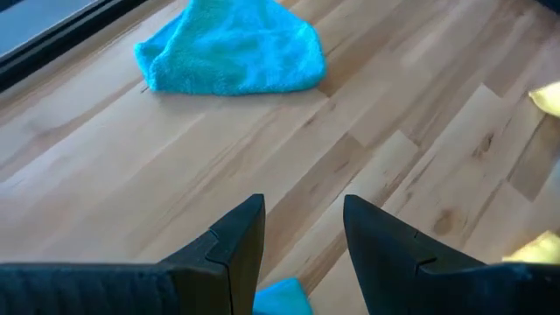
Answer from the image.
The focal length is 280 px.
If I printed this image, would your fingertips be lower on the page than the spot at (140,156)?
Yes.
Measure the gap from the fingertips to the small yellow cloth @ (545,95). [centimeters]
Approx. 44.6 cm.
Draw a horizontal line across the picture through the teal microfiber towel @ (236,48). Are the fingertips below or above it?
Below.
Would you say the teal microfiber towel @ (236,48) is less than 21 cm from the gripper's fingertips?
No.
